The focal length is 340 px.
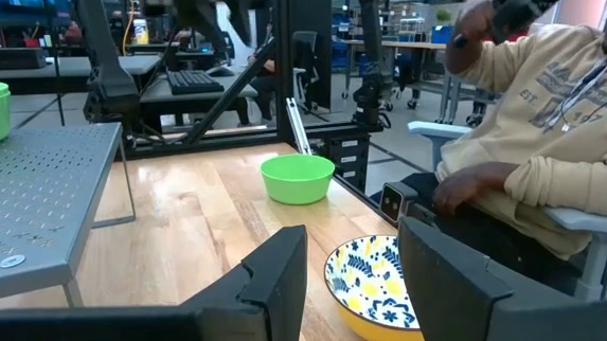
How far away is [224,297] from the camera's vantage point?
61 mm

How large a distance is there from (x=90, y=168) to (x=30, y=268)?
141mm

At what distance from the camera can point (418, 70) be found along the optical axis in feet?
11.615

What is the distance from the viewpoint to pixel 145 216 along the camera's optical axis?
1.609ft

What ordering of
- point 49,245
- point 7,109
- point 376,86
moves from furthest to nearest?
point 376,86
point 7,109
point 49,245

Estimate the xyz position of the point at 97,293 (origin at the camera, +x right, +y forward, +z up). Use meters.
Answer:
(-0.204, 0.346, -0.123)

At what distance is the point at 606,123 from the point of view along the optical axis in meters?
0.490

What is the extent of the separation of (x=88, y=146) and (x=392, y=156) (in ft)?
7.532

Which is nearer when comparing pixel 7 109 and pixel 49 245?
pixel 49 245

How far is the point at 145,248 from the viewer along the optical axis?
418 millimetres

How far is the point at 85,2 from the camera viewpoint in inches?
23.32

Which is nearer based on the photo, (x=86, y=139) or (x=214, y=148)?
(x=86, y=139)

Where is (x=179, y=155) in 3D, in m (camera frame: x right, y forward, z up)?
(-0.262, 0.736, 0.032)

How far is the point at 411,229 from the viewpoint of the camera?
9.3 cm

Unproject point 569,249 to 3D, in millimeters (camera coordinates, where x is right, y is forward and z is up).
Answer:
(432, 535, -129)

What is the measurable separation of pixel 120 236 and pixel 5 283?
0.951ft

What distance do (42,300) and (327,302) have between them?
0.278m

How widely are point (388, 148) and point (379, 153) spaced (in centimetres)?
13.5

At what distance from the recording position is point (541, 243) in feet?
1.801

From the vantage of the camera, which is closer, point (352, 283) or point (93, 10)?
point (352, 283)

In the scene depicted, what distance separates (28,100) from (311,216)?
1.010m

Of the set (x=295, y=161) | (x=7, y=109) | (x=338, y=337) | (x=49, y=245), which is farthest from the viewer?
(x=295, y=161)

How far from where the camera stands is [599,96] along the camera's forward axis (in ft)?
1.707
